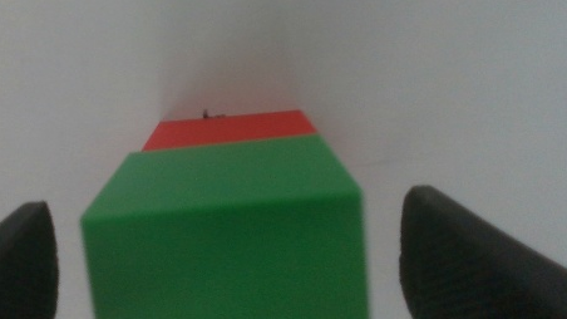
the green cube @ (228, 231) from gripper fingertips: 21 millimetres.
